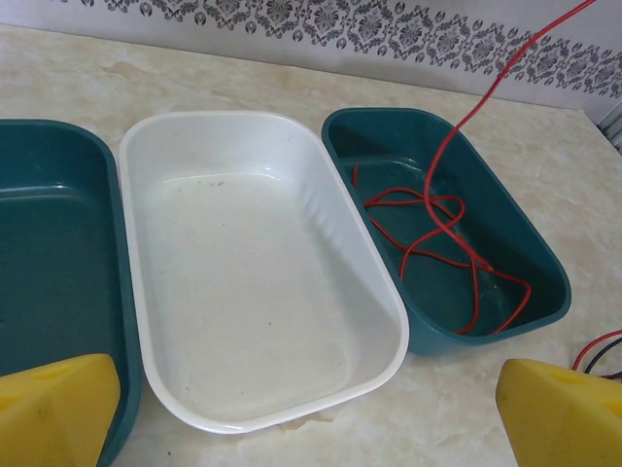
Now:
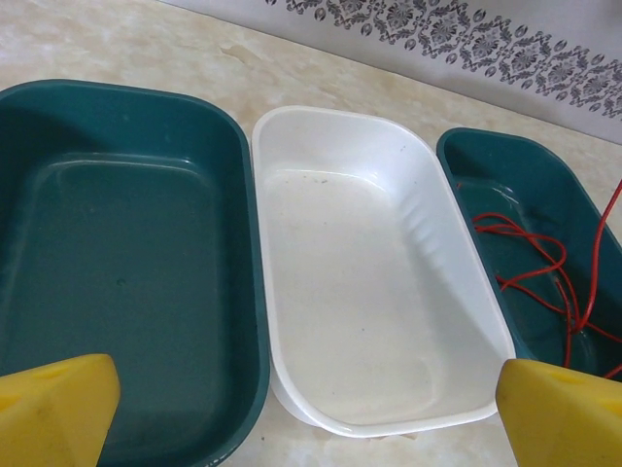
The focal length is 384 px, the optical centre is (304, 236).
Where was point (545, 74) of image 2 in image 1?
[434, 45]
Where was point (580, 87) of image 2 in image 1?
[469, 53]
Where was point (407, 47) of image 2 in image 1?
[295, 38]
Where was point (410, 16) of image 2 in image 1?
[290, 7]
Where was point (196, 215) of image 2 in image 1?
[82, 240]
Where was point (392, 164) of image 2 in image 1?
[284, 155]
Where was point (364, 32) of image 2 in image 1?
[249, 30]
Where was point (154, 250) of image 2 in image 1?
[36, 283]
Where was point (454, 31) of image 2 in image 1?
[336, 17]
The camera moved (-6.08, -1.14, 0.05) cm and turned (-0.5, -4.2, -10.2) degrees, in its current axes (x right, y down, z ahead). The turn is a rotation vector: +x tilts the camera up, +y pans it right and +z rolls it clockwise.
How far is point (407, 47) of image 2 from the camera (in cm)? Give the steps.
Same point in image 1: (295, 38)
Lens distortion: small
Without the rotation = (295, 38) rotated by (0.5, 4.2, 10.2) degrees = (359, 37)
Parallax in x = 359 - 407 = -48 px
Pixels from centre = 359 - 304 = 55 px
Depth = (focal length · move right - pixels from centre · move ahead) / parallax = (384 · (-6.08) - 55 · 0.05) / (-48) = (-2334.72 - 2.75) / (-48) = -2337.47 / (-48) = 48.7 cm
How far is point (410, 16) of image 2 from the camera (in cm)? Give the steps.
Same point in image 1: (290, 7)
Lens distortion: small
Without the rotation = (290, 7) rotated by (0.5, 4.2, 10.2) degrees = (359, 5)
Parallax in x = 359 - 410 = -51 px
Pixels from centre = 359 - 304 = 55 px
Depth = (focal length · move right - pixels from centre · move ahead) / parallax = (384 · (-6.08) - 55 · 0.05) / (-51) = (-2334.72 - 2.75) / (-51) = -2337.47 / (-51) = 45.8 cm
